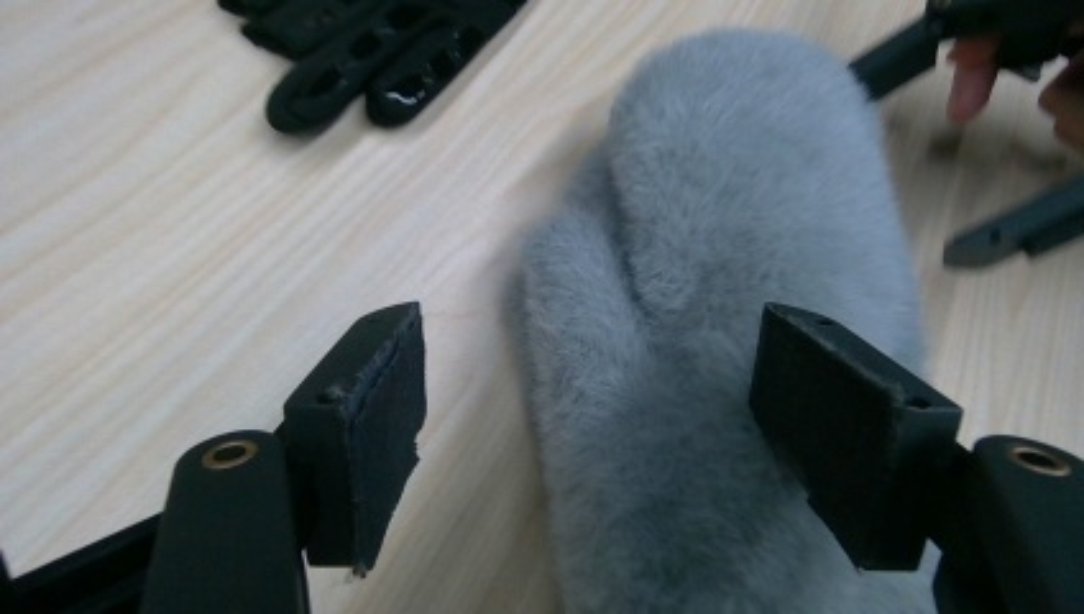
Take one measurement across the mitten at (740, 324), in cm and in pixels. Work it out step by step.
Real span ≈ 11.0 cm
Edges: (514, 336), (920, 316)
Span in the image = √((920 - 514)² + (336 - 316)²) = 406 px
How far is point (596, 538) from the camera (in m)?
0.12
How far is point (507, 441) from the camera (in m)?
0.16
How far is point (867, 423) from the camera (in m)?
0.07
